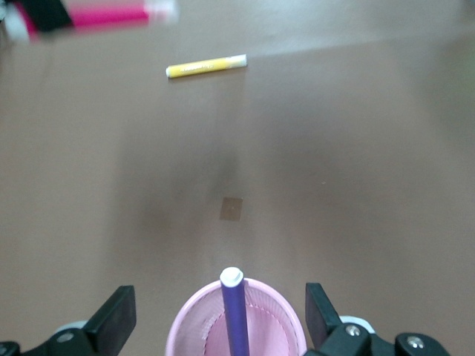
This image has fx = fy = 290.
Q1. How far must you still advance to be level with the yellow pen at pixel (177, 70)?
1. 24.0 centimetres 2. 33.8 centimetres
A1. 2

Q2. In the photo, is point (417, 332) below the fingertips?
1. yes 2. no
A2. 1

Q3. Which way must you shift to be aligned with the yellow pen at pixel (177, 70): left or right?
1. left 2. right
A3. 1

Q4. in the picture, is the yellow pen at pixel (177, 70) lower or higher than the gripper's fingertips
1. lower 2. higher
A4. 2

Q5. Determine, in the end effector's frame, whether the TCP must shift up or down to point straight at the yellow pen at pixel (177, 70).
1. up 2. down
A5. 1

